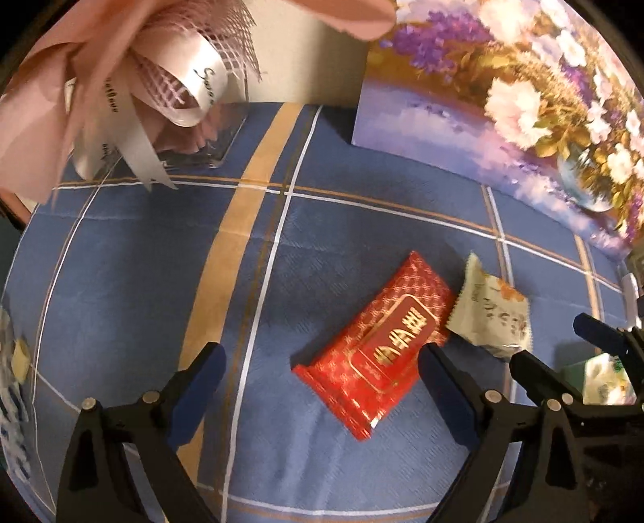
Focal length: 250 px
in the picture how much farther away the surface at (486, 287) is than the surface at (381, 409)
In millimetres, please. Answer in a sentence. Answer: The offset in depth of the surface at (486, 287) relative to the surface at (381, 409) is 24 mm.
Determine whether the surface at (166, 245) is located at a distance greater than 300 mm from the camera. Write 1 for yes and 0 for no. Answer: 0
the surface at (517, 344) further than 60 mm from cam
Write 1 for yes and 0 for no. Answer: 1
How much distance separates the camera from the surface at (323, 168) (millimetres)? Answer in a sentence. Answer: The distance from the camera to the surface at (323, 168) is 200 mm.
